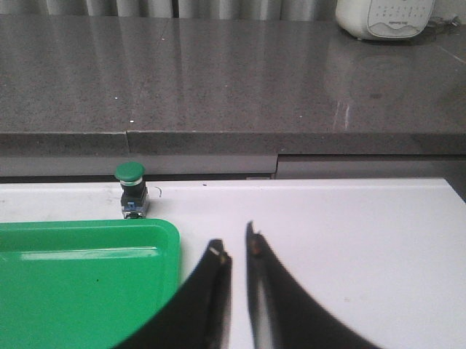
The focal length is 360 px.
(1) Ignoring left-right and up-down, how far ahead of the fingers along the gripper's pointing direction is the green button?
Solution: 342 mm
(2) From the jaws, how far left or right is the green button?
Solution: Left 140 mm
